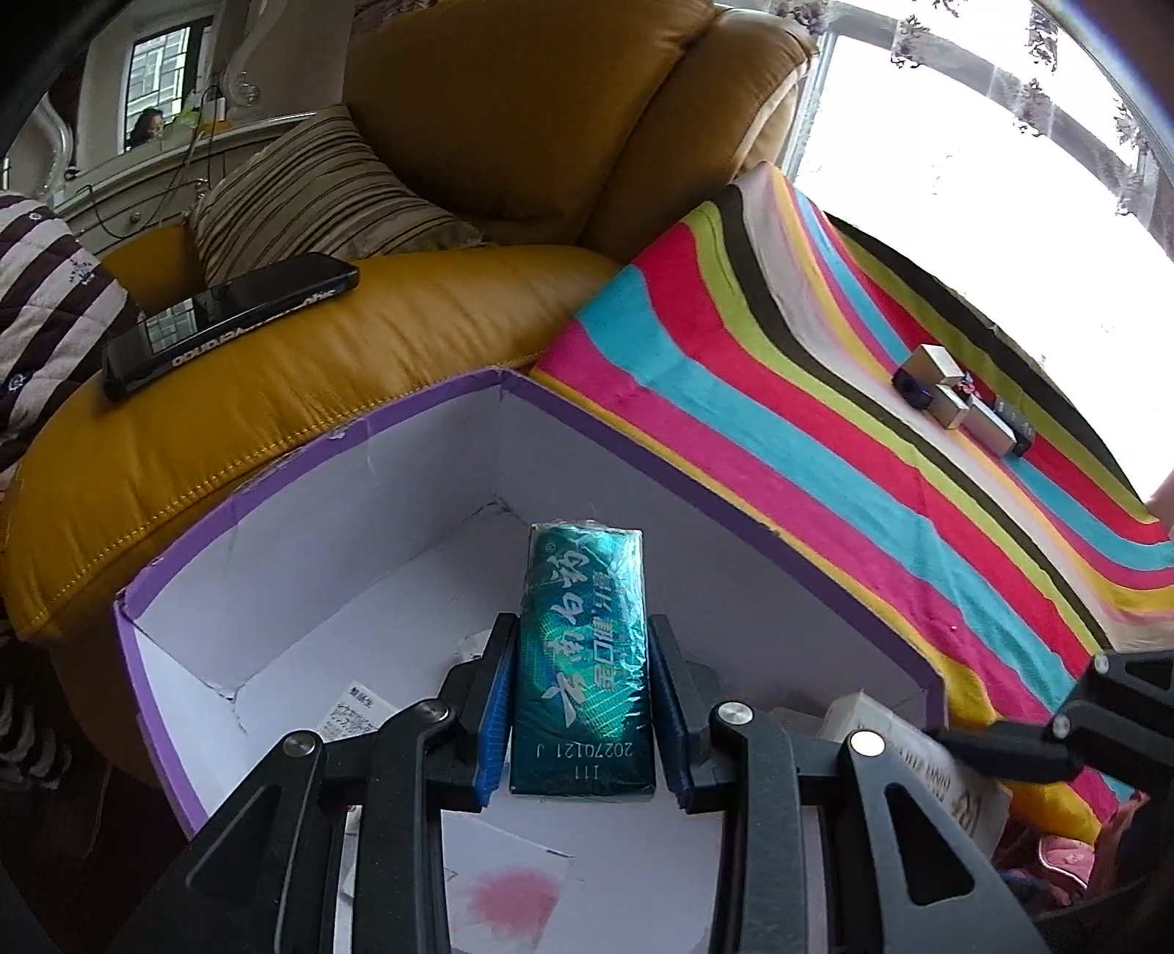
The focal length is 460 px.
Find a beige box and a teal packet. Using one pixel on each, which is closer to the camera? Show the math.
Beige box: pixel (931, 362), depth ≈ 41.1 cm
Teal packet: pixel (580, 693), depth ≈ 10.3 cm
Compare the depths: 10.3 < 41.1
Closer: teal packet
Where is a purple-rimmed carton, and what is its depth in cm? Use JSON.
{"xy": [381, 544], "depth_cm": 26.2}
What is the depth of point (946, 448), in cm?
36.7
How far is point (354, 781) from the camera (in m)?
0.068
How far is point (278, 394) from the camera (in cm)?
21.0
